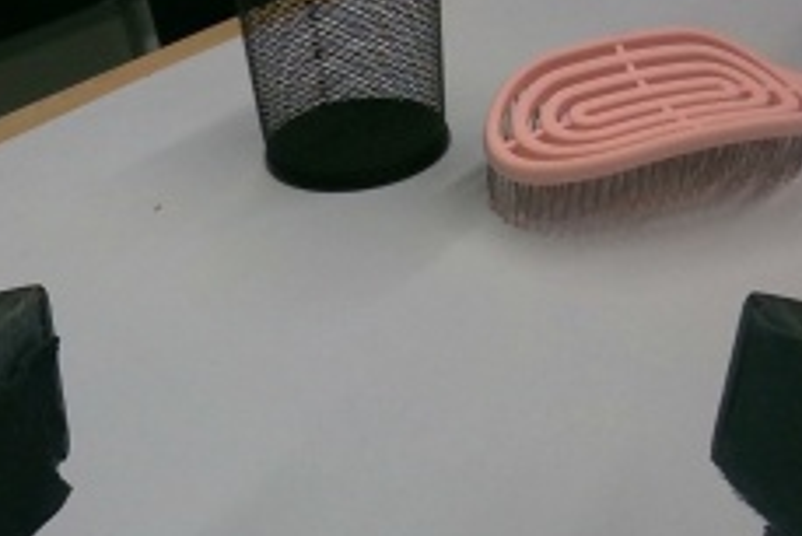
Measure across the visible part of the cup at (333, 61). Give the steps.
Actual size ~ 7.5 cm
Edges: (249, 66), (438, 57)
Apparent size = sqrt((438 - 249)**2 + (66 - 57)**2) = 189 px
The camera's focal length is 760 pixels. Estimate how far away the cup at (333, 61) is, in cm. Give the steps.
Depth = focal length * actual size / apparent size = 760 * 7.5 / 189 = 30.2 cm
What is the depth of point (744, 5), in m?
0.426
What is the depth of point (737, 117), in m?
0.257
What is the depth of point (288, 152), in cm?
31.4
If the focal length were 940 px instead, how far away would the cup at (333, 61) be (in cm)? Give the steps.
Depth = focal length * actual size / apparent size = 940 * 7.5 / 189 = 37.3 cm
